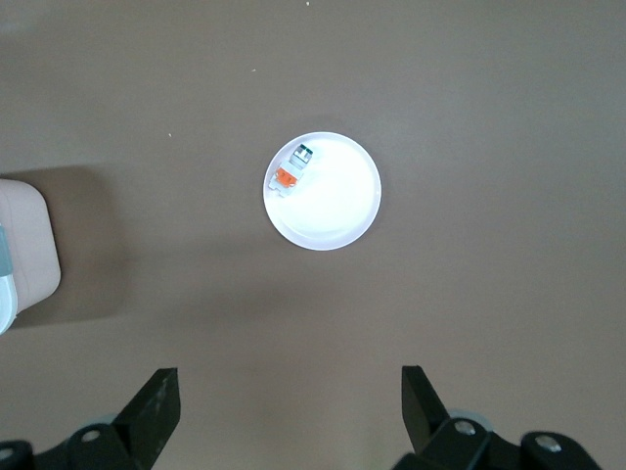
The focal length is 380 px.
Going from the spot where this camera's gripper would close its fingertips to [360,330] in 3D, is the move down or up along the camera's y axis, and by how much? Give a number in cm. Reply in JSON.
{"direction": "down", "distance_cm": 9.9}

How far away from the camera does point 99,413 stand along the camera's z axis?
666mm

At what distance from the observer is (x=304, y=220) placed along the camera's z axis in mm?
611

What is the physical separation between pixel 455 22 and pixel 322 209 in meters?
0.349

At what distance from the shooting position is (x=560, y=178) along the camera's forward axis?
0.600 m

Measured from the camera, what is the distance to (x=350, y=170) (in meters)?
0.599

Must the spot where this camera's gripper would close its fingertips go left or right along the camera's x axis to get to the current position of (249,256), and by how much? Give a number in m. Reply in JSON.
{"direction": "left", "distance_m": 0.096}

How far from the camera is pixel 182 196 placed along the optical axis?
0.612 meters

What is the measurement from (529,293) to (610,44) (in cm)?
40.1

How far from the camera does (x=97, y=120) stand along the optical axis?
597 mm

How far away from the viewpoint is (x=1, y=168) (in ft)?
1.998

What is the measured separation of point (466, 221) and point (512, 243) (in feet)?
0.279

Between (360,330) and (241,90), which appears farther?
(360,330)

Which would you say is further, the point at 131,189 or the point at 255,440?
the point at 255,440

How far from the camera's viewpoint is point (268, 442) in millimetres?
670

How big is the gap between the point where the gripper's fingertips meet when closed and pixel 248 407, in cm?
56.3

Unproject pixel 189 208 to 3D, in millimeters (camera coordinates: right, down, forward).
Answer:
(-204, -46, 614)

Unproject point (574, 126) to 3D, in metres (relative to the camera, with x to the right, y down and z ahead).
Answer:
(0.408, -0.172, 0.589)

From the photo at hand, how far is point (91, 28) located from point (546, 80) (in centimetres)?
70.7

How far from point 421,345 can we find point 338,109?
1.351ft

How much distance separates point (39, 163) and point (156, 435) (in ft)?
2.120

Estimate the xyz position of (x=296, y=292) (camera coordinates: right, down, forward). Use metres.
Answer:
(-0.030, 0.093, 0.631)

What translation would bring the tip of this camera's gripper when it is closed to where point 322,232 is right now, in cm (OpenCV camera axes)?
(2.2, -6.6, 45.0)

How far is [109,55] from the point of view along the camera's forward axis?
0.583 metres

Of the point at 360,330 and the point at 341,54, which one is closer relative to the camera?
the point at 341,54
